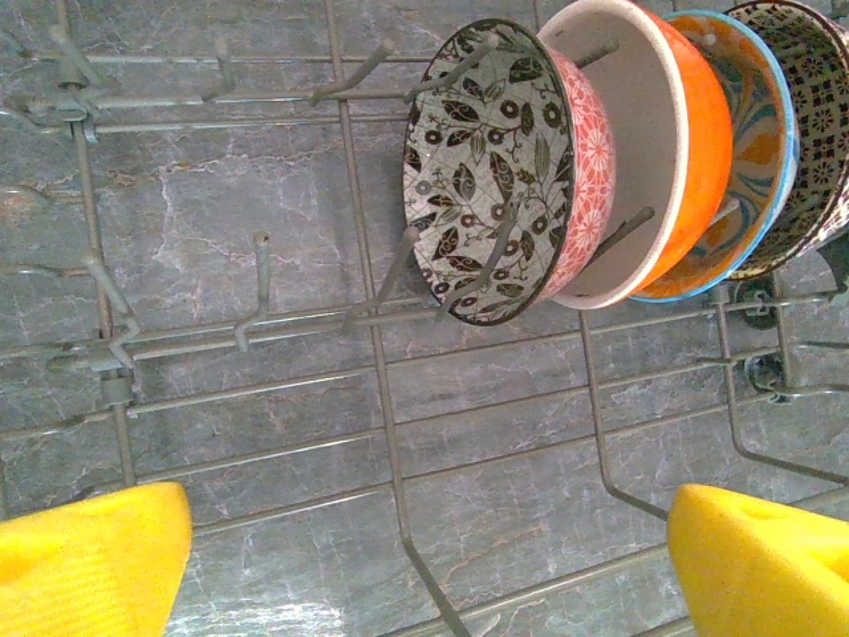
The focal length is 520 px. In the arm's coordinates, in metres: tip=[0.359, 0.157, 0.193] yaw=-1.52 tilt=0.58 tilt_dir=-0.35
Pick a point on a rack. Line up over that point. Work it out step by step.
Rack: pixel (69, 118)
Where the gripper would land: (345, 408)
Gap right in the image ≈ -0.119 m
Gap up in the image ≈ 0.125 m
Image right, in the arm's axes = (cos(yaw), sin(yaw)) = (cos(-1.52), sin(-1.52)) = (0.051, -0.999)
Image up, in the arm's axes = (-sin(yaw), cos(yaw)) = (0.999, 0.051)
Move = gap right × image right + gap up × image up = -0.119 × (0.051, -0.999) + 0.125 × (0.999, 0.051) = (0.119, 0.125) m
Goal = tip + move = (0.359, 0.157) + (0.119, 0.125) = (0.478, 0.282) m
Length of the move = √(0.119² + 0.125²) = 0.173 m
Lined up to begin with (within 0.02 m)? 0.173 ≥ 0.02, so no
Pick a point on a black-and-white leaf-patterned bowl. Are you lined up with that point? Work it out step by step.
Black-and-white leaf-patterned bowl: pixel (487, 146)
Where the gripper would land: (345, 408)
Gap right in the image ≈ 0.064 m
Gap up in the image ≈ 0.129 m
Image right, in the arm's axes = (cos(yaw), sin(yaw)) = (cos(-1.52), sin(-1.52)) = (0.051, -0.999)
Image up, in the arm's axes = (-sin(yaw), cos(yaw)) = (0.999, 0.051)
Move = gap right × image right + gap up × image up = 0.064 × (0.051, -0.999) + 0.129 × (0.999, 0.051) = (0.132, -0.057) m
Goal = tip + move = (0.359, 0.157) + (0.132, -0.057) = (0.491, 0.100) m
Length of the move = √(0.132² + (-0.057)²) = 0.144 m
Lined up (within 0.02 m)? 0.144 ≥ 0.02, so no
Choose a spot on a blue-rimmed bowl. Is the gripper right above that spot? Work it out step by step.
Blue-rimmed bowl: pixel (747, 69)
Where the gripper would land: (345, 408)
Gap right in the image ≈ 0.143 m
Gap up in the image ≈ 0.138 m
Image right, in the arm's axes = (cos(yaw), sin(yaw)) = (cos(-1.52), sin(-1.52)) = (0.051, -0.999)
Image up, in the arm's axes = (-sin(yaw), cos(yaw)) = (0.999, 0.051)
Move = gap right × image right + gap up × image up = 0.143 × (0.051, -0.999) + 0.138 × (0.999, 0.051) = (0.145, -0.136) m
Goal = tip + move = (0.359, 0.157) + (0.145, -0.136) = (0.504, 0.021) m
Length of the move = √(0.145² + (-0.136)²) = 0.199 m
Lined up (within 0.02 m)? 0.199 ≥ 0.02, so no
